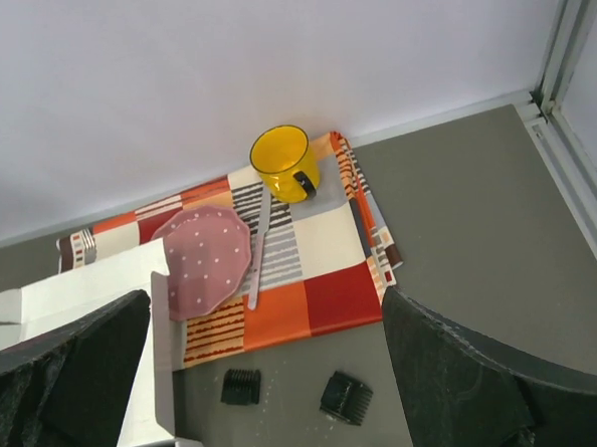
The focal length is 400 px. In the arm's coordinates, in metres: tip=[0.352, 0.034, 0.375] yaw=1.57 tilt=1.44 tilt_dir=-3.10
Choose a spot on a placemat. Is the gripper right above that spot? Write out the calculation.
Placemat: at (332, 256)
Where the gripper would land: (378, 424)
Error right in the image ≈ -0.031 m
Error up in the image ≈ 0.214 m
Image right, in the arm's axes = (cos(yaw), sin(yaw)) = (cos(1.57), sin(1.57)) = (0.001, 1.000)
Image up, in the arm's axes = (-sin(yaw), cos(yaw)) = (-1.000, 0.001)
Move = error right × image right + error up × image up = -0.031 × (0.001, 1.000) + 0.214 × (-1.000, 0.001) = (-0.214, -0.031) m
Target = tip + move = (0.352, 0.034) + (-0.214, -0.031) = (0.138, 0.003) m
Length of the move = √((-0.214)² + (-0.031)²) = 0.216 m
Lined up (within 0.02 m)? 0.216 ≥ 0.02, so no
